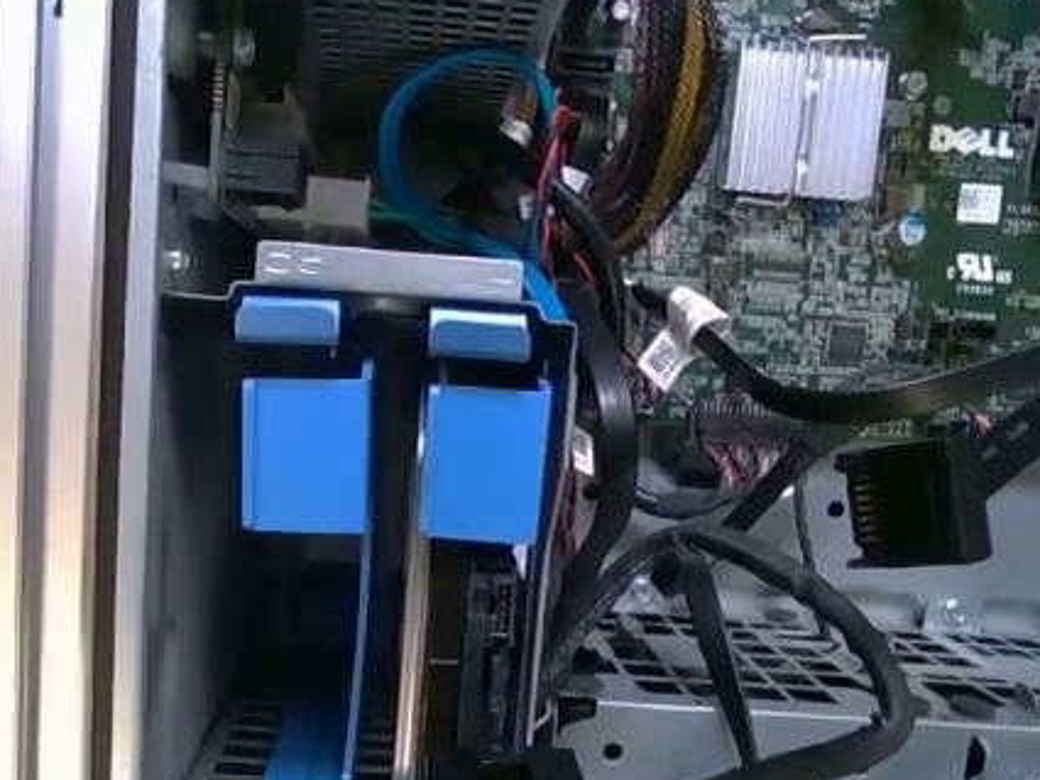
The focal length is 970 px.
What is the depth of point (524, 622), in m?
0.174
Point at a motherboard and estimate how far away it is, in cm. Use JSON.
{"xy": [1014, 221], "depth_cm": 29.2}
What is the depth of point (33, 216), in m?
0.308
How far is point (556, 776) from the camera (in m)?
0.142
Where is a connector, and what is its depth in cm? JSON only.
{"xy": [916, 495], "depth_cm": 10.7}
